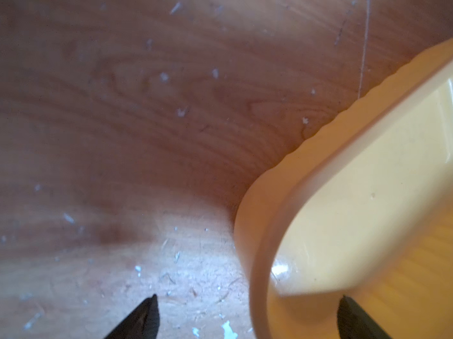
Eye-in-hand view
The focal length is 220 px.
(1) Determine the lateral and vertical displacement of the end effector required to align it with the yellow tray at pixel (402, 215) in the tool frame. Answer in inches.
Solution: 5.4 inches right, then 0.8 inches down
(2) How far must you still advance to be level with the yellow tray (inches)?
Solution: approx. 3.9 inches
